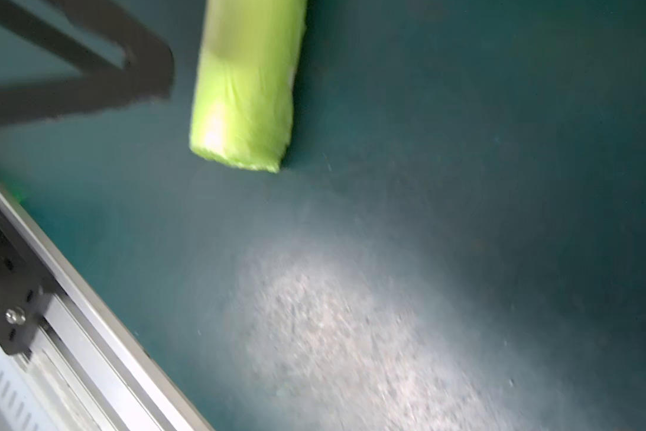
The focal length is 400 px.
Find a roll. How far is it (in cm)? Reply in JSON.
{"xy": [253, 37], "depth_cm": 19.4}
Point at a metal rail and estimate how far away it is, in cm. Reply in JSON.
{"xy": [105, 364], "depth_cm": 28.1}
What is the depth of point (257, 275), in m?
0.239
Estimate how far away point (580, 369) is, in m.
0.174
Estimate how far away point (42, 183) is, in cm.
31.9
